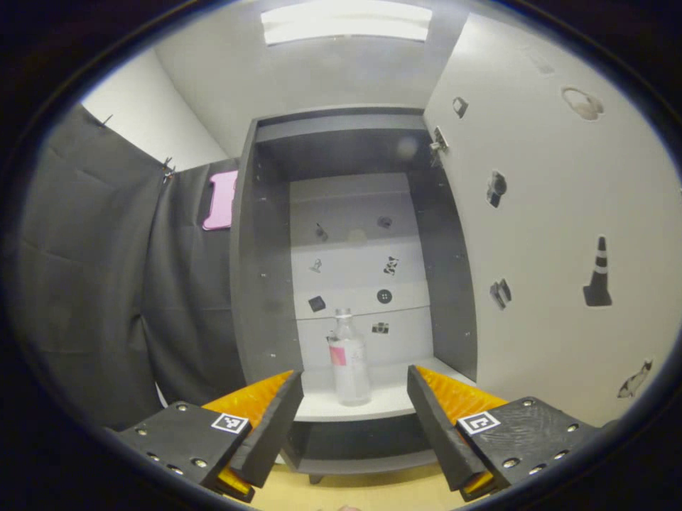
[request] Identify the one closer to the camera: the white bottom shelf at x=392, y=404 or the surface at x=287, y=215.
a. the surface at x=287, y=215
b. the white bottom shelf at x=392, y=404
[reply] b
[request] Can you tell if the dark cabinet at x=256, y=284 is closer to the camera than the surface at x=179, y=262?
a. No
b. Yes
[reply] b
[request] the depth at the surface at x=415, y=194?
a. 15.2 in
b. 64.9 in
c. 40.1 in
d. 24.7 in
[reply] d
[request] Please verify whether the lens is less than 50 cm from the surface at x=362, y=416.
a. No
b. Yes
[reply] b
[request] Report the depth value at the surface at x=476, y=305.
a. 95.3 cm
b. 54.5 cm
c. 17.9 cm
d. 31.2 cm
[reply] d
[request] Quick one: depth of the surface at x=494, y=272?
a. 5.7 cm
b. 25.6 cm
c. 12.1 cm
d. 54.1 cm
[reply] b
